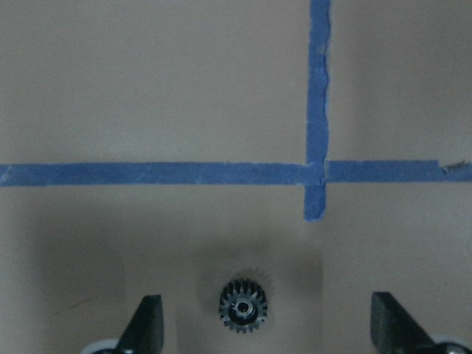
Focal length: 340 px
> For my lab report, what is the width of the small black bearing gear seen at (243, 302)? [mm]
Approx. 22 millimeters
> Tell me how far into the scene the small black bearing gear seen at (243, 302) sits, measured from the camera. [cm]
Approx. 15.6 centimeters
